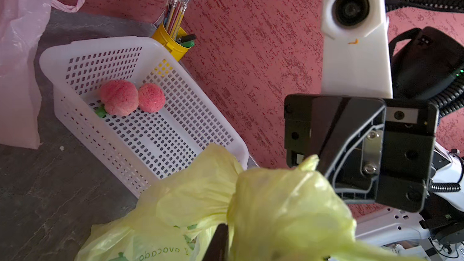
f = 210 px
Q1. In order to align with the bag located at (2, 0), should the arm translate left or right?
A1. left

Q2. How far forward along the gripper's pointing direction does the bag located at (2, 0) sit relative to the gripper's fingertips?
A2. approximately 7.4 inches

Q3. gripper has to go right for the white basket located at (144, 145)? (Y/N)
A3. N

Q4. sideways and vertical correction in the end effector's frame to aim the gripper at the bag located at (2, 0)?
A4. 10.3 inches to the left, 3.5 inches up

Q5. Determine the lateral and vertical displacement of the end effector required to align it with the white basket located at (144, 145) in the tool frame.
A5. 8.2 inches to the left, 6.3 inches down

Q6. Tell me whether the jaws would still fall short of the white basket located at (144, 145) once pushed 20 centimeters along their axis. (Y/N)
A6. Y

